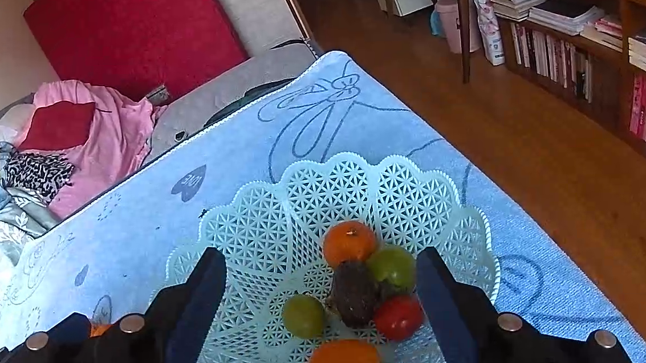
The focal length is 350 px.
The span of the dark brown fruit from edge to edge is 1.1 inches.
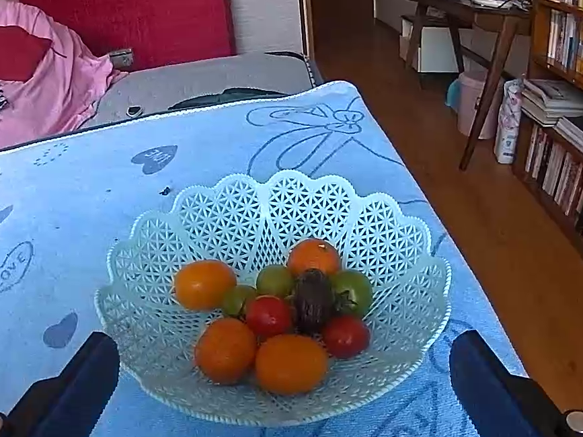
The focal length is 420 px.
The span of the orange tomato seen at (290,364) from edge to edge is 1.6 inches.
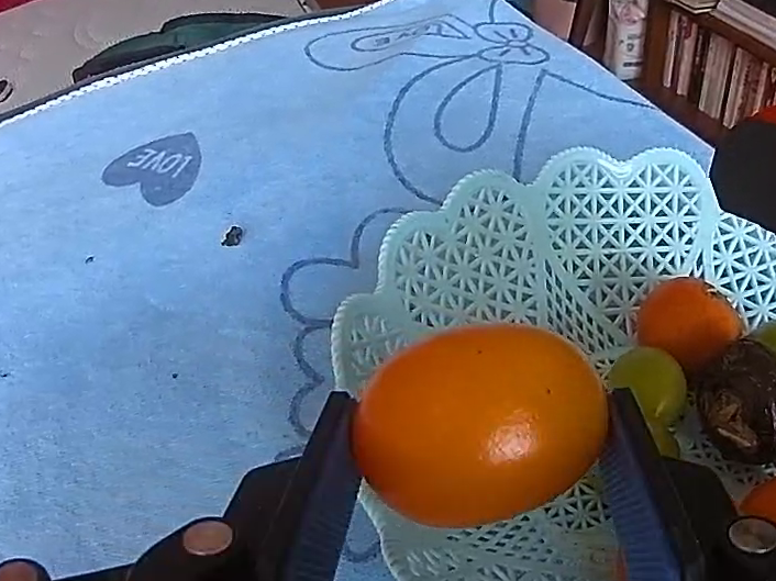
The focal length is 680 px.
The span of the orange fruit seen at (477,424) from edge to edge is 1.7 inches.
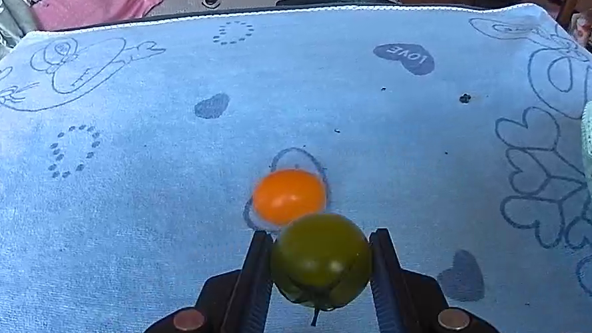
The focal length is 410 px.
The span of the green tomato seen at (323,258) from edge to edge is 1.1 inches.
